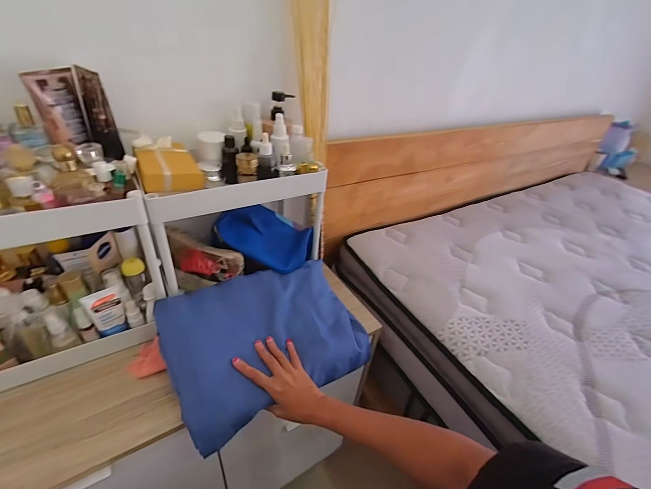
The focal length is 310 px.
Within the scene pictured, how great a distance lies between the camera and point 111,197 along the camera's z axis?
47.8 cm

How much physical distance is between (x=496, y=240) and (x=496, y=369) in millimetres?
564

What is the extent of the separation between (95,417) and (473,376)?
68.7 cm

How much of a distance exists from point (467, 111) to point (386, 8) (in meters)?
0.563

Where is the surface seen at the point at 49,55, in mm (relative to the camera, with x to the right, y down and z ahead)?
(-467, -319, 526)

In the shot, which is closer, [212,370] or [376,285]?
[212,370]

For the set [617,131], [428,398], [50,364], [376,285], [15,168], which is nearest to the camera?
[15,168]

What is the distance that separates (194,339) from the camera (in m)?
0.543

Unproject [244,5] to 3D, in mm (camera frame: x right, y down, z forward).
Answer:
(-156, -463, 602)

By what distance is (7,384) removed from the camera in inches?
20.32

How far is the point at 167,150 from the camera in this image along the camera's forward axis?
56.8 cm

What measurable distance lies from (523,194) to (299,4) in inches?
45.51

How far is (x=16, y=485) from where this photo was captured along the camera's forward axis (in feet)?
1.421

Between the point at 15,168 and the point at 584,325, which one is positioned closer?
the point at 15,168

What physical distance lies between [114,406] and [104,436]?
45 mm

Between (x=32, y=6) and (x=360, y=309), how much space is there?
0.806m

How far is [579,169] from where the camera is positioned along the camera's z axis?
168.2cm

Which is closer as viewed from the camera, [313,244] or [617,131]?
[313,244]

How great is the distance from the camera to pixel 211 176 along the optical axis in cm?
61.7

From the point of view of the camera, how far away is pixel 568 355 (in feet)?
2.185

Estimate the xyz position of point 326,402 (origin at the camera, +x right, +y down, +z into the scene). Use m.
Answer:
(0.001, 0.251, 0.493)

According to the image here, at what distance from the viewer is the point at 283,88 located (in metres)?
0.667

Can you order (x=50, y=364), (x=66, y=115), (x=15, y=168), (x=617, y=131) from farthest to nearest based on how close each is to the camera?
(x=617, y=131)
(x=50, y=364)
(x=66, y=115)
(x=15, y=168)
